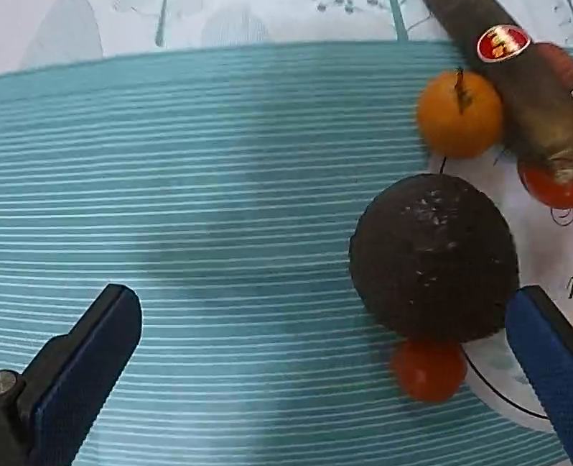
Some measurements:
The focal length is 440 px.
Checking the spot at pixel (84,379) against the spot at pixel (218,226), the farther from the camera turns out to be the spot at pixel (218,226).
The camera is separated from the spot at pixel (155,67) by 0.203 meters.
The real-world distance between the spot at pixel (84,379) and the spot at pixel (317,428) is approximately 0.120 meters.
The picture puts the spot at pixel (481,386) at a depth of 0.179 meters.
The camera sees the spot at pixel (317,428) at a depth of 0.178 meters.
The actual distance between the spot at pixel (507,104) and the spot at pixel (481,386) is close to 0.127 meters.
Looking through the camera, the spot at pixel (507,104) is about 0.168 meters away.
